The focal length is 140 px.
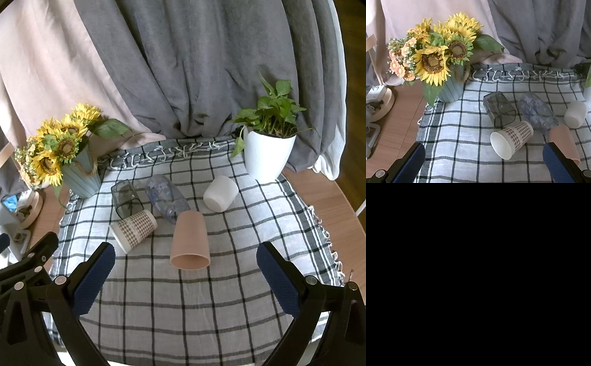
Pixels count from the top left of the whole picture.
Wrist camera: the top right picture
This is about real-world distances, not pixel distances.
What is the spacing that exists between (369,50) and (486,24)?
48.0cm

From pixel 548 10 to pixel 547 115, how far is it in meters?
0.341

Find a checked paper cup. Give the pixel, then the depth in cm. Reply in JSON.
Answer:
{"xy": [512, 138], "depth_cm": 29.2}

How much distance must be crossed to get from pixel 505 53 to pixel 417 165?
56.5 cm

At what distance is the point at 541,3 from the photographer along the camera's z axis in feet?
1.188

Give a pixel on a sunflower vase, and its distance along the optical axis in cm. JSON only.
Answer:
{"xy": [443, 56], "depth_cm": 28.2}

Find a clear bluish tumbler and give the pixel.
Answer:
(537, 113)

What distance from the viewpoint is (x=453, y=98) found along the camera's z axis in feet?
1.560

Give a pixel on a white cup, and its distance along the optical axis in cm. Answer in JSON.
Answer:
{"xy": [575, 113], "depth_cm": 32.9}

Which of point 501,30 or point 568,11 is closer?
point 568,11

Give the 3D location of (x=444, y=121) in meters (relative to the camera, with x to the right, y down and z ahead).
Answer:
(-0.103, 0.089, 0.425)

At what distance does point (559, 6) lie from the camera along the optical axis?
36.1 cm

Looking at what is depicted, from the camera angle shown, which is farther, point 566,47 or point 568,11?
point 566,47

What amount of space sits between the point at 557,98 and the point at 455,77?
35.6cm

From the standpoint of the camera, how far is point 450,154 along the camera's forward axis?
33.6cm

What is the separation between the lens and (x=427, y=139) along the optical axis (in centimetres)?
37.7

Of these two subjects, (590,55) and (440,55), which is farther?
(590,55)

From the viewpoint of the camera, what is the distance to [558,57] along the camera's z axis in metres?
0.483

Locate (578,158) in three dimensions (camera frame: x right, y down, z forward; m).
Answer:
(0.215, 0.140, 0.228)

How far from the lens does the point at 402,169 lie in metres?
0.068

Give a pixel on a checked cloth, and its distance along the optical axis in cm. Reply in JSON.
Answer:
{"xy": [475, 180], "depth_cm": 28.4}

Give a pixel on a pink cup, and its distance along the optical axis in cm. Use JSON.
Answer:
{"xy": [564, 142], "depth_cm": 26.6}

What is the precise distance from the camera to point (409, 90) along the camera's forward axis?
1.868ft
